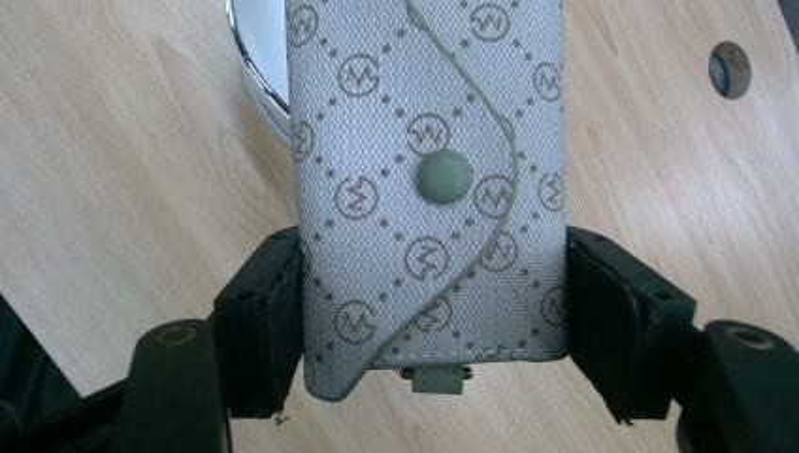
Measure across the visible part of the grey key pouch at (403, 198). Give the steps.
True size ≈ 5.5 cm
Edges: (299, 200), (563, 196)
Apparent size = sqrt((563 - 299)^2 + (200 - 196)^2) = 264 px
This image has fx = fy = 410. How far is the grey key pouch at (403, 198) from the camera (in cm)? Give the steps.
Depth = focal length * true size / apparent size = 410 * 5.5 / 264 = 8.5 cm
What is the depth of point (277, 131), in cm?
22.9
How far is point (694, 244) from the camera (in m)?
0.33
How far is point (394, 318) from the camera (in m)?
0.08
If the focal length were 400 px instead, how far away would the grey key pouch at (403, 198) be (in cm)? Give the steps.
Depth = focal length * true size / apparent size = 400 * 5.5 / 264 = 8.3 cm
